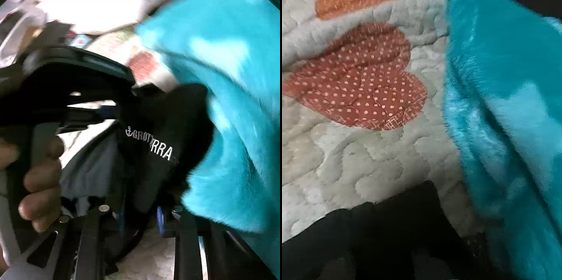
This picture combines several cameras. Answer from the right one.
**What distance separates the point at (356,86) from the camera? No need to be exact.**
about 6 in

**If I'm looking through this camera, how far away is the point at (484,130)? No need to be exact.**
about 6 in

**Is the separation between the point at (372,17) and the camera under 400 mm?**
yes

